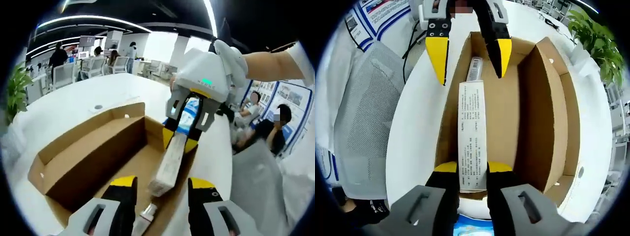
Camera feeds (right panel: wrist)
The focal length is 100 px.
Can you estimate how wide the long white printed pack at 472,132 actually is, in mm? 26 mm or so.
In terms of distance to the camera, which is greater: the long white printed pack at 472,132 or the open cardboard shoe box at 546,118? I think the open cardboard shoe box.
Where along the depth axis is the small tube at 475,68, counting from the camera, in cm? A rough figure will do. I'd say 21 cm.
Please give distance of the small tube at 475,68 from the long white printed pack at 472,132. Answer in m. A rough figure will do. Somewhere around 0.16 m.
